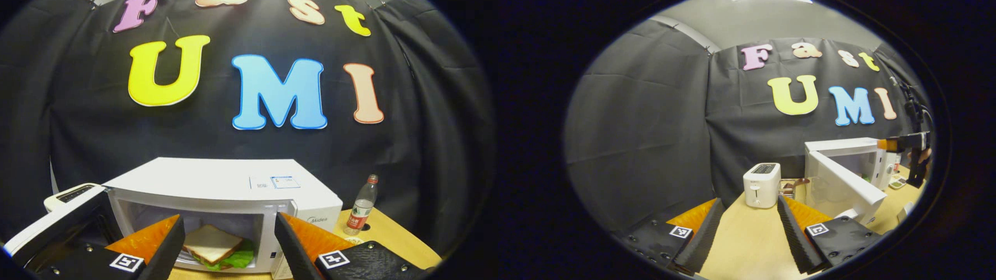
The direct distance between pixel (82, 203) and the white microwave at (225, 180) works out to 255 mm.
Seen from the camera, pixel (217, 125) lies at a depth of 596 mm.
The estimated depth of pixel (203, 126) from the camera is 591 mm.
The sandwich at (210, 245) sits 297 mm from the camera.
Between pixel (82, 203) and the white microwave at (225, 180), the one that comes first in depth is pixel (82, 203).
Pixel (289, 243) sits 105 mm from the camera.
